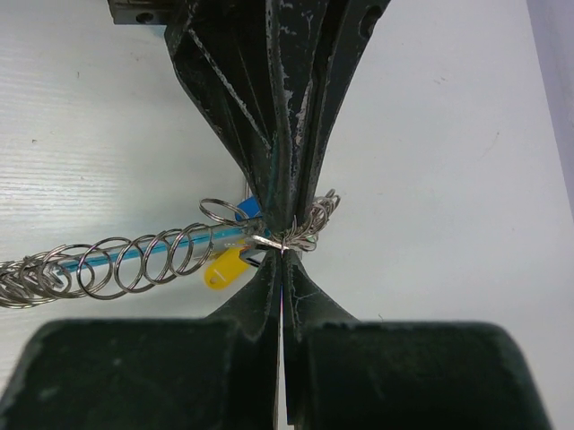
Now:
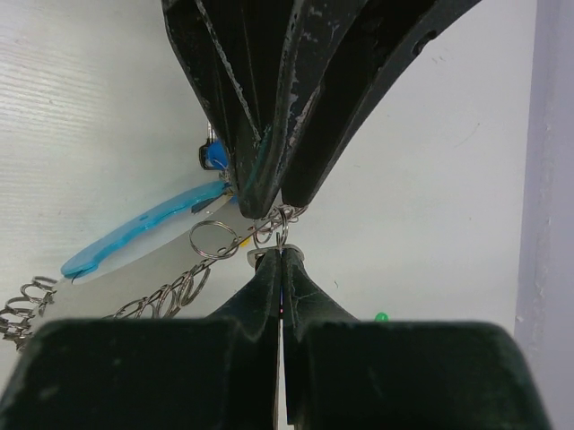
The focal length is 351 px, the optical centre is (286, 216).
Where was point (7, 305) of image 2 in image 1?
hidden
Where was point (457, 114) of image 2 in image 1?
[472, 127]
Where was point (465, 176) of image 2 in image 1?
[495, 186]
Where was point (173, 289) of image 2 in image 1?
hidden
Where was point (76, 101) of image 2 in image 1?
[104, 174]
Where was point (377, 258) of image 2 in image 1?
[418, 284]
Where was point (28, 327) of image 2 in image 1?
hidden
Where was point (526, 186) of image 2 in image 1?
[568, 187]
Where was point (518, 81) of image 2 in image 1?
[530, 86]
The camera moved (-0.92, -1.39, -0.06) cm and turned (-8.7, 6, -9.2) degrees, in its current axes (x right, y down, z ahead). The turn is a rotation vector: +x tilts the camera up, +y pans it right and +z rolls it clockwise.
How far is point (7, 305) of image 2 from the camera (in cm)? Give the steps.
In image 1: hidden, so can't triangulate
Depth: about 20.8 cm
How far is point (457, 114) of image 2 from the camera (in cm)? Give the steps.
In image 1: (472, 127)
Lens distortion: small
Corrected for the turn = (472, 127) rotated by (8.7, -6, 9.2) degrees = (450, 103)
Disparity in y = 103 - 114 = -11 px
Pixels from centre = 103 - 216 = -113 px
Depth = (focal length * move down - pixels from centre * move ahead) / disparity = (351 * (-1.39) - (-113) * (-0.06)) / (-11) = (-487.89 - 6.78) / (-11) = -494.67 / (-11) = 45.0 cm
